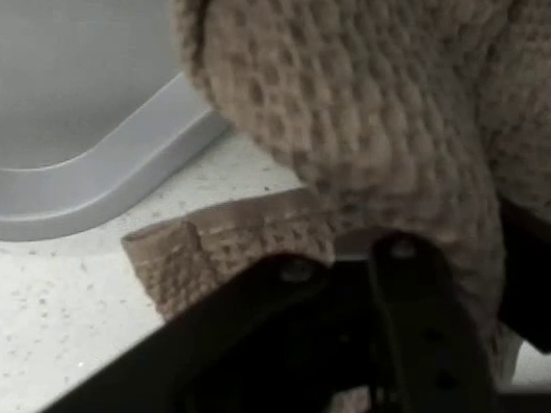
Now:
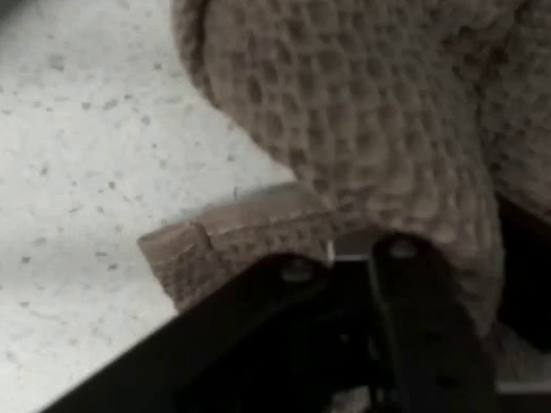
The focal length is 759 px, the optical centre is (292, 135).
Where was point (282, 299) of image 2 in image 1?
on the gripper
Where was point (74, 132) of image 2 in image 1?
hidden
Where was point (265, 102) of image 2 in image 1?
moved
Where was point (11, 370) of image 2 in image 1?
hidden
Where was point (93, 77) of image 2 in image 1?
hidden
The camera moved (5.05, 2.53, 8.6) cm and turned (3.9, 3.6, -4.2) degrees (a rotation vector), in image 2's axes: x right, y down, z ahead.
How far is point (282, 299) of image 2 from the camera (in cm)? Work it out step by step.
Match in image 1: it moves with the camera, so can't triangulate
Depth ≈ 11.2 cm
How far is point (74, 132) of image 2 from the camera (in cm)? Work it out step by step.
Match in image 1: hidden, so can't triangulate
Depth ≈ 19.7 cm
